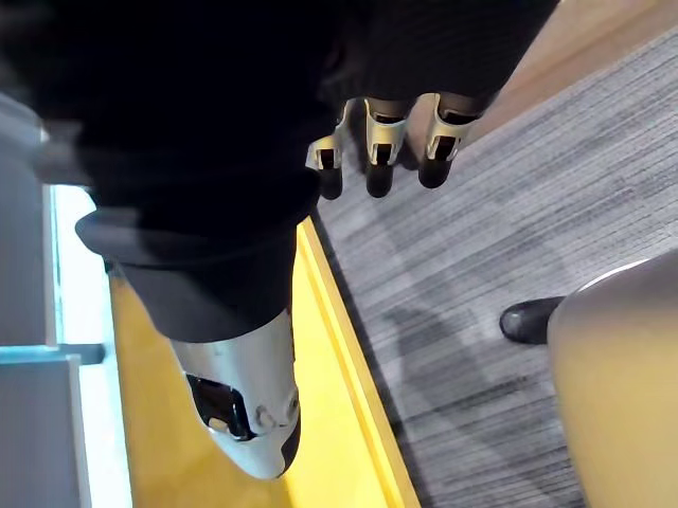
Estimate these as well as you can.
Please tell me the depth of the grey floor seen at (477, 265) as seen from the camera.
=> 57.6 centimeters
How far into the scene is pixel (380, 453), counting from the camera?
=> 38.5 centimeters
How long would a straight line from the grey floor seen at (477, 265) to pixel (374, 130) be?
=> 50.2 centimeters
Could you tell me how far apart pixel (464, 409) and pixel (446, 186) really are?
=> 40.8 centimeters
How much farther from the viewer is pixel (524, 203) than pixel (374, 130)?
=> 41.8 centimeters
